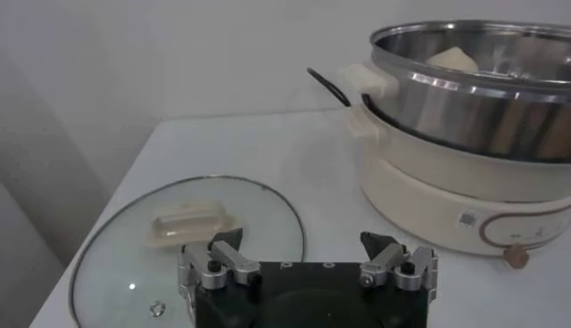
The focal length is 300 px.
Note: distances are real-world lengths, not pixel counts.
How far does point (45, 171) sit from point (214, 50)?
1.633ft

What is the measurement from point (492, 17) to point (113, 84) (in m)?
0.812

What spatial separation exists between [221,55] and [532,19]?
2.219 feet

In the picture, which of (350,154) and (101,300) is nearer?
(101,300)

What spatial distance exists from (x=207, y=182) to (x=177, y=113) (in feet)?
0.856

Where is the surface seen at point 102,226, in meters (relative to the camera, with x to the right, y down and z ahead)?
(-0.252, 0.079, 0.401)

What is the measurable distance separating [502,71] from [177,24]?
1.846 ft

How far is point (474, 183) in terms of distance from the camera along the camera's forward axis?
30.8cm

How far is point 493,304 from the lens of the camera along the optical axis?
12.39 inches

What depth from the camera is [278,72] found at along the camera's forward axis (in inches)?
25.01

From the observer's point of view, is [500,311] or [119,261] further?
[119,261]

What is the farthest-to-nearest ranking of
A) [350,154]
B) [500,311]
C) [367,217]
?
[350,154], [367,217], [500,311]

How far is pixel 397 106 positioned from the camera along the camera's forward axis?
1.068 ft

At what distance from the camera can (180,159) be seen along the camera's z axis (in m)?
0.545

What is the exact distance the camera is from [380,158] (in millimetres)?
382

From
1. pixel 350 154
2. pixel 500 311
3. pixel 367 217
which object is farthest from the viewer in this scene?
pixel 350 154

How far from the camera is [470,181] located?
30.8cm

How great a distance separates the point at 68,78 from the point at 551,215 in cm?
80.6

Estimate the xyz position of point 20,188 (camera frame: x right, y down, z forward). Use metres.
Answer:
(-0.640, 0.047, 0.705)

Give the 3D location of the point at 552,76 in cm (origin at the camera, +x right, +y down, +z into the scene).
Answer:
(37.5, -13.0, 41.0)

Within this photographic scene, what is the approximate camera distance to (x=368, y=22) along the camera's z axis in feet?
1.969

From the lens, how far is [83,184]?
0.718m

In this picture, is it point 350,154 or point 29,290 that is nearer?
point 350,154
